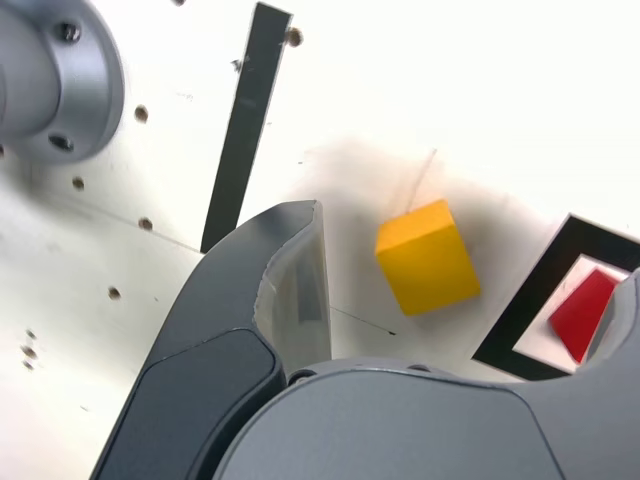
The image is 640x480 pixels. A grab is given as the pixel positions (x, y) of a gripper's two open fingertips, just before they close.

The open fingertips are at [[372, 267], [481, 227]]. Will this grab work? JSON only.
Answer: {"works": true}

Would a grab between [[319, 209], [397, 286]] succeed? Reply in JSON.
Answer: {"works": false, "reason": "finger_hits_object"}

